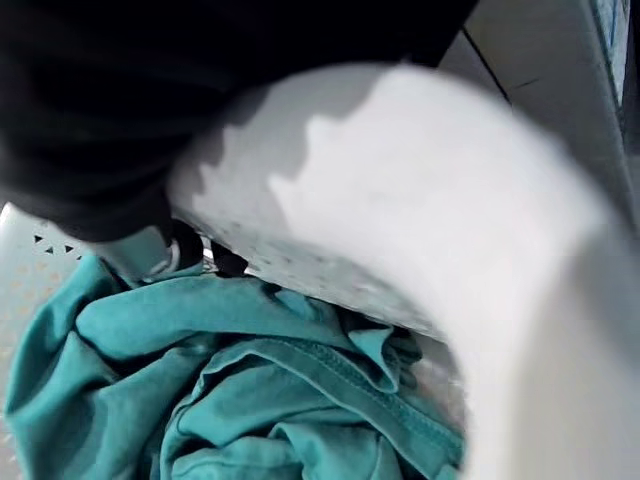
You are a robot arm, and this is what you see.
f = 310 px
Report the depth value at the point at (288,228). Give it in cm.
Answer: 7.2 centimeters, roughly.
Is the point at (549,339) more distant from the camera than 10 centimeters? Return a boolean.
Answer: False
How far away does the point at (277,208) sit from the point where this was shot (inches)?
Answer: That's 2.8 inches.
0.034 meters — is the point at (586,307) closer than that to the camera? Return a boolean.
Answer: False
